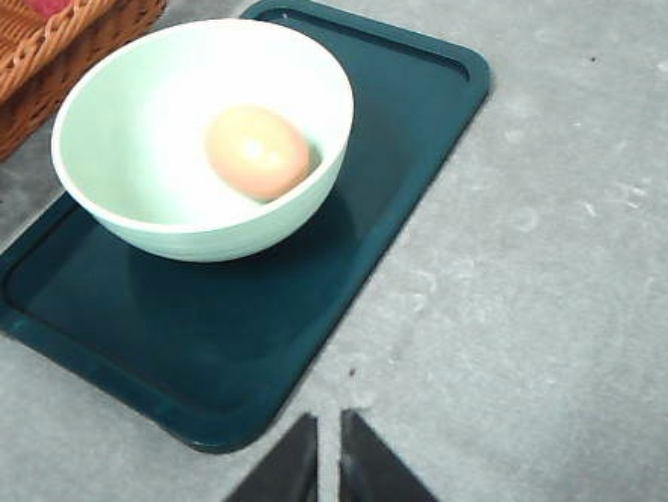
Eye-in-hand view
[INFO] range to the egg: 31.5 cm
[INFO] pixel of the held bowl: Not in the image
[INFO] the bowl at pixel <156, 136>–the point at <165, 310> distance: 9.3 cm
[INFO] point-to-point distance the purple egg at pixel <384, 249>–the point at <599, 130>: Not in frame
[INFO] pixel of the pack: Not found
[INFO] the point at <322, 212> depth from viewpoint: 34.6 cm
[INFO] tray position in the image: <407, 108>
